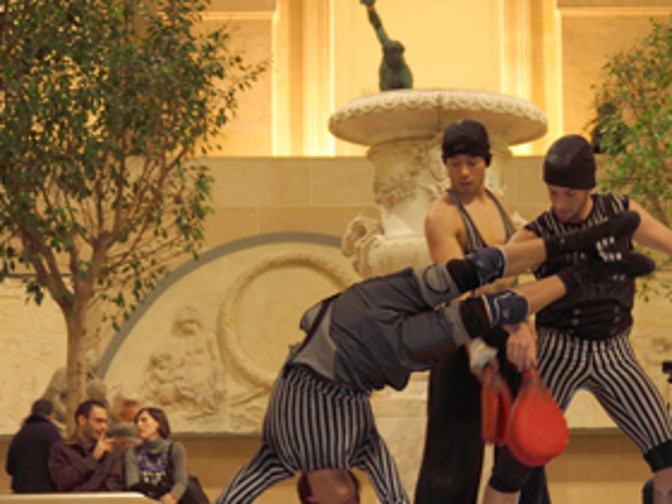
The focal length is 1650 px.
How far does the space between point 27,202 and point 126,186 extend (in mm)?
3680

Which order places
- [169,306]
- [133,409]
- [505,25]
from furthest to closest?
[505,25], [169,306], [133,409]

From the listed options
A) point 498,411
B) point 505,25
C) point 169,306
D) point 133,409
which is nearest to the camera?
point 498,411

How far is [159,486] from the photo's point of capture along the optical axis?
11.2 metres

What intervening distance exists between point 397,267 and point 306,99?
446 inches

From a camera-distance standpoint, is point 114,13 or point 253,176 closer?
point 114,13

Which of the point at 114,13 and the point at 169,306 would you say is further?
the point at 169,306

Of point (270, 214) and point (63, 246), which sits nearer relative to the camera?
point (63, 246)

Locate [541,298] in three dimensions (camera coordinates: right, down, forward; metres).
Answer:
(0.67, 0.15, 5.39)

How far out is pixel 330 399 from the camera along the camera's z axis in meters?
5.46

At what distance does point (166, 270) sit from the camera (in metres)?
15.3

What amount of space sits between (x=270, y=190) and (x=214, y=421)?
2480mm

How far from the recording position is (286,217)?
16.8 metres

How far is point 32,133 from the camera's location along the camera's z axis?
1204 cm

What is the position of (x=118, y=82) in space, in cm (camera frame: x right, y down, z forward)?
(-177, -138, 1370)

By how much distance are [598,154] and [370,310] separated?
1128cm

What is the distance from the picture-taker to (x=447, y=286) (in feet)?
17.7

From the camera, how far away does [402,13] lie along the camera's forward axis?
22107 mm

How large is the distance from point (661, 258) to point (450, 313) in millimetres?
10183

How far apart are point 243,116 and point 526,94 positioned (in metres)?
3.42

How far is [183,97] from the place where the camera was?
1411 centimetres

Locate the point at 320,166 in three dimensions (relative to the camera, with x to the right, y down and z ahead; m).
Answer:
(-0.16, -0.87, 16.91)

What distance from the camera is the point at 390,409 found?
8.63 meters
